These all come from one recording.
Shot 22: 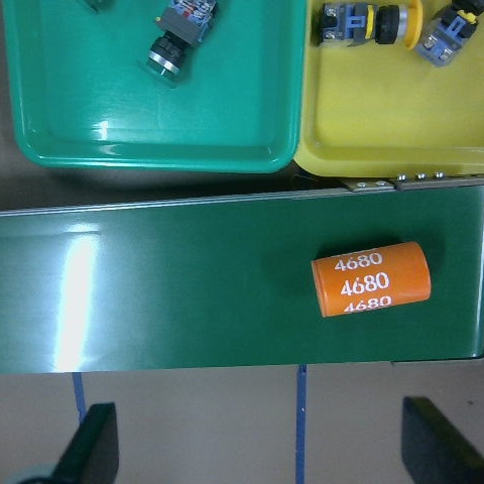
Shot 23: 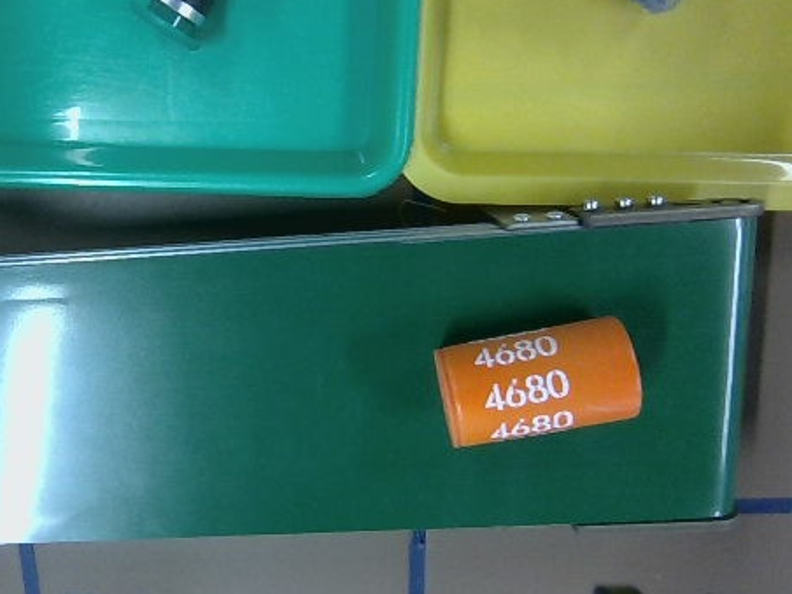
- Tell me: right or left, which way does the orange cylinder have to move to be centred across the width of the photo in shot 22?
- Left
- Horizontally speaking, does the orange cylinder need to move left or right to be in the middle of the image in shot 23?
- Left
